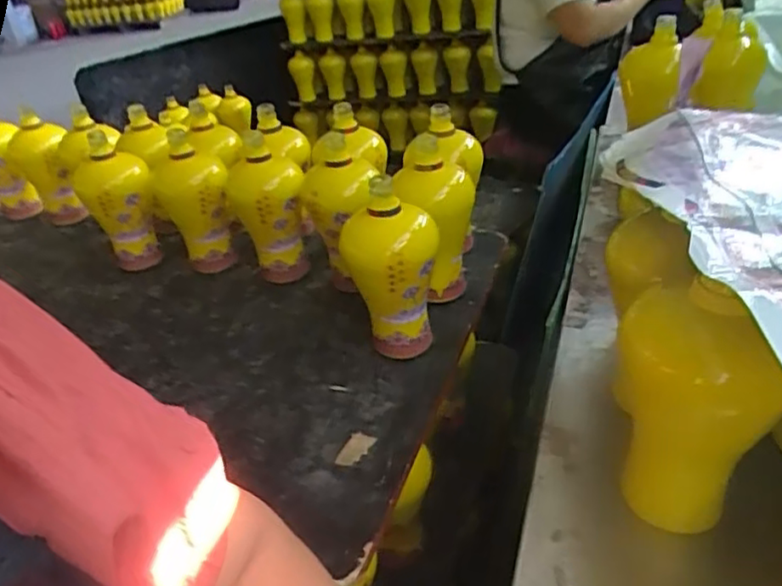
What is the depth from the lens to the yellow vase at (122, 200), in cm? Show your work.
Edges: (86, 136), (161, 260)
Actual size parallel to the image plane ~ 20.8 cm
Size in the image = sqrt((161 - 86)**2 + (260 - 136)**2) = 145 px
Focal length ~ 650 px
Depth = focal length * actual size / size in the image = 650 * 20.8 / 145 = 93.2 cm
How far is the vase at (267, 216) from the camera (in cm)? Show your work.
Edges: (260, 132), (268, 281)
Actual size parallel to the image plane ~ 20.0 cm
Size in the image = sqrt((268 - 260)**2 + (281 - 132)**2) = 149 px
Depth = focal length * actual size / size in the image = 650 * 20.0 / 149 = 87.2 cm
